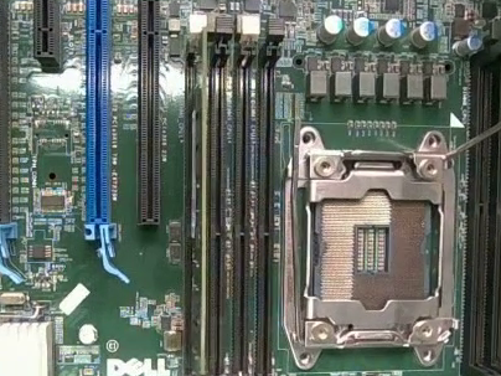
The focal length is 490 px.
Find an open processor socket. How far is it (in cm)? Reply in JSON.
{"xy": [371, 243], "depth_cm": 20.9}
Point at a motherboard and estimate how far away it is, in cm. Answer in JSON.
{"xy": [101, 313], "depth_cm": 20.4}
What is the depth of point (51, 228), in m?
0.201
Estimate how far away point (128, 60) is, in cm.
20.1
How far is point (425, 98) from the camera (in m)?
0.208
